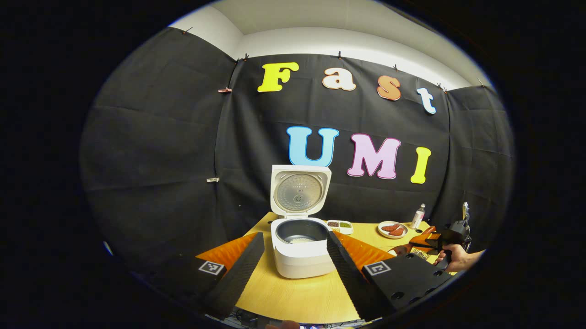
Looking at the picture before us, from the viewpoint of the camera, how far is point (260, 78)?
0.917 metres

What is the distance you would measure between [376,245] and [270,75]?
143.6 centimetres

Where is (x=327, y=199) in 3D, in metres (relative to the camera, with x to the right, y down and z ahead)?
(0.216, 0.247, 0.915)

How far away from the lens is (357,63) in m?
0.779

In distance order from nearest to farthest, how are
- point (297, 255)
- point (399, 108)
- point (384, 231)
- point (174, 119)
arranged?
point (297, 255) < point (174, 119) < point (384, 231) < point (399, 108)

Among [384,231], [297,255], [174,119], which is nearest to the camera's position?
[297,255]

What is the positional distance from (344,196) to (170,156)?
1.074 metres

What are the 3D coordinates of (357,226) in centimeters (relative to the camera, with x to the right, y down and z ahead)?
(40.0, 43.0, 79.3)

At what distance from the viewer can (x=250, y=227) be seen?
1.022m

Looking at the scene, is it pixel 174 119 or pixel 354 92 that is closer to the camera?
pixel 174 119

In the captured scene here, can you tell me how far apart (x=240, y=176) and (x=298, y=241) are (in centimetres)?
65.9

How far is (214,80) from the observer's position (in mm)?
770

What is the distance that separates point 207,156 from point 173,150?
275 mm

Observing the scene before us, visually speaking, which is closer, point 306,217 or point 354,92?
point 306,217

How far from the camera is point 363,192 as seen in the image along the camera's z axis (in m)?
0.856

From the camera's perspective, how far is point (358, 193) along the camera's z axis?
34.04 inches

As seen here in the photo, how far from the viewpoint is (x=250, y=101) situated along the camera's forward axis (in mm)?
938

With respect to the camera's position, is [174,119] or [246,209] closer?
[174,119]

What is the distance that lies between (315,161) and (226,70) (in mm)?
1101

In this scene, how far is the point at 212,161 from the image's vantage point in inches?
35.54

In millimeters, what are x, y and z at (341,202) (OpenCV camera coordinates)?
(309, 268, 894)

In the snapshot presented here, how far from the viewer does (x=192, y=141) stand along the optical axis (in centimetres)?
72.2

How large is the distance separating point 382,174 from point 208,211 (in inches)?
47.80
